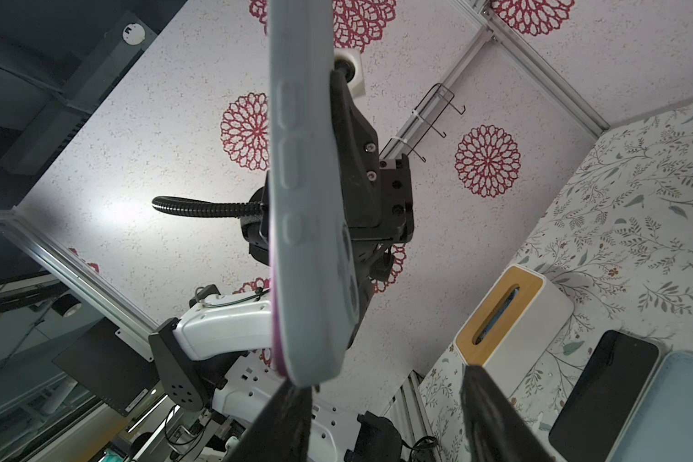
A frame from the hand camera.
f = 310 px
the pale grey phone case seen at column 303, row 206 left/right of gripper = left
